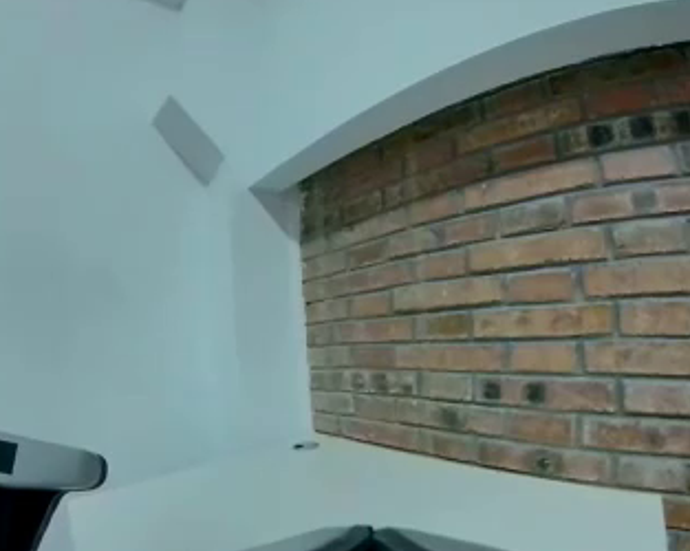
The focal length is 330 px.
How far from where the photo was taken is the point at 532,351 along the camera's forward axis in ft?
1.62

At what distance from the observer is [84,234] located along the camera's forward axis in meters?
0.72

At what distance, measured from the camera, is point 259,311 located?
0.84m

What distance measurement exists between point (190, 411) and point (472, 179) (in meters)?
0.84

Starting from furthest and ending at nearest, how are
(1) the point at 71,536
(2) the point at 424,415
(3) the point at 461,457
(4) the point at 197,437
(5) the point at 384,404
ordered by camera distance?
(4) the point at 197,437
(5) the point at 384,404
(2) the point at 424,415
(3) the point at 461,457
(1) the point at 71,536

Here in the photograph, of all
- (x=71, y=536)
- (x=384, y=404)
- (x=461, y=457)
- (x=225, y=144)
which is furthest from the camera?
(x=225, y=144)

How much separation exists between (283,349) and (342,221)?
359 mm

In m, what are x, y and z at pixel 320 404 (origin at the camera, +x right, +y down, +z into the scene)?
(-0.067, 0.336, 0.837)

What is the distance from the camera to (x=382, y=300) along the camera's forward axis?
731 mm

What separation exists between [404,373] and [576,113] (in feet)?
1.90

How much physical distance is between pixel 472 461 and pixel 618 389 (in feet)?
0.95

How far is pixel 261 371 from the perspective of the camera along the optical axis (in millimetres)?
805

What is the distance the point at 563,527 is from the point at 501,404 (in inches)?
9.45

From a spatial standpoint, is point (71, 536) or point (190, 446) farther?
point (190, 446)

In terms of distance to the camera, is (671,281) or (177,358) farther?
(177,358)

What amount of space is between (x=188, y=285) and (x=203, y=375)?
24.2cm

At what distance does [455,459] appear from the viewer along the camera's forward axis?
55.5cm

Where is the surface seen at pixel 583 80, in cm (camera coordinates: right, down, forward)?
(39.0, -35.7, 48.6)

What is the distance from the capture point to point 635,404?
1.202 feet

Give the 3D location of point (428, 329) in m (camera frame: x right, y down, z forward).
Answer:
(0.165, 0.102, 0.641)

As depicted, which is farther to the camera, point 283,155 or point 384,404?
point 283,155

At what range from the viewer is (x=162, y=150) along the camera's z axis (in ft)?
2.93

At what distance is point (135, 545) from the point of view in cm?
31.0
